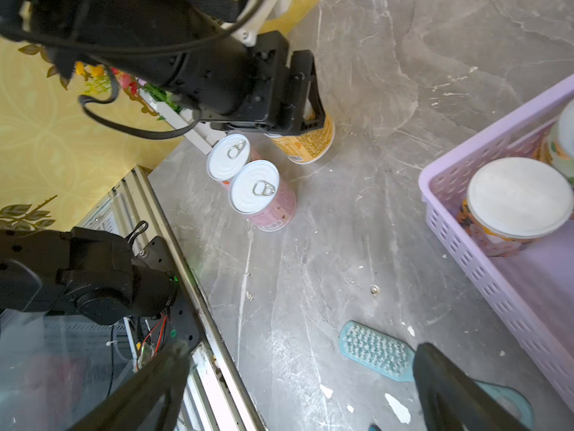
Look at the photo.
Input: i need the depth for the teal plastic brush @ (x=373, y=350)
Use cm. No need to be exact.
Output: I'd estimate 24 centimeters.
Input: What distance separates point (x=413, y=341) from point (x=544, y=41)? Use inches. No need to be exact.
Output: Best guess: 15 inches.
